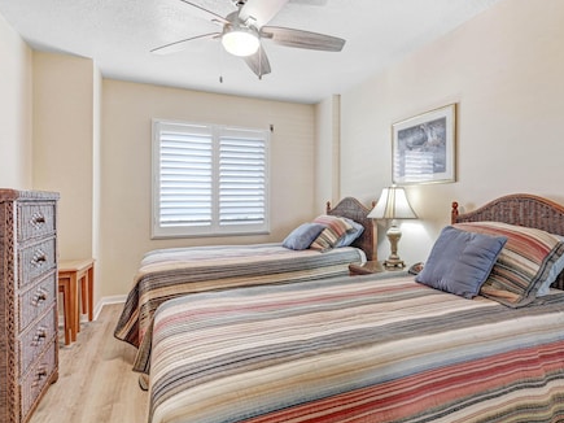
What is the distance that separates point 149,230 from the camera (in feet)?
15.0

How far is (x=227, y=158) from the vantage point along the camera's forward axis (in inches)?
189

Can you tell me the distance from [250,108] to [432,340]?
13.7ft

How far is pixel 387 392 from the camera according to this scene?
1.15 meters

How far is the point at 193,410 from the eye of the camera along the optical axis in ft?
3.21

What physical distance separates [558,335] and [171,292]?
2382 mm

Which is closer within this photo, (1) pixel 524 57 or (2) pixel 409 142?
(1) pixel 524 57

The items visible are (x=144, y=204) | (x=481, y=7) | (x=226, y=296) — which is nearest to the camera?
(x=226, y=296)

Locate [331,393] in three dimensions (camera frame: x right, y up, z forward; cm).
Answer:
(15, -55, 109)

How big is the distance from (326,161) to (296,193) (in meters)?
0.68

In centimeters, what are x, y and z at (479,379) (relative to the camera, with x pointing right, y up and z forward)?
(74, -63, 129)

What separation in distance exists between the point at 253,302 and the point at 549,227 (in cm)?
176

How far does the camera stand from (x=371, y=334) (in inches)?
52.0

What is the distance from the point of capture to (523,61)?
223 centimetres

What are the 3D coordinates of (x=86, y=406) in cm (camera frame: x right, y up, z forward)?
(-111, -112, 223)

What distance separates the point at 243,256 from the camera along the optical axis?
3.38 meters

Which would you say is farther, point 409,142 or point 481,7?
point 409,142

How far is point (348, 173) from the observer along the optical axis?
4.34 m

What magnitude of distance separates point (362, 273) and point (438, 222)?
30.6 inches

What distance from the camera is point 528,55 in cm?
219

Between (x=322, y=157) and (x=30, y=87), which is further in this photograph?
(x=322, y=157)

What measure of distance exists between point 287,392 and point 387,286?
1.16 m

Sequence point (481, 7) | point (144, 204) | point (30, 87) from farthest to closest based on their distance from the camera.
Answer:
point (144, 204), point (30, 87), point (481, 7)
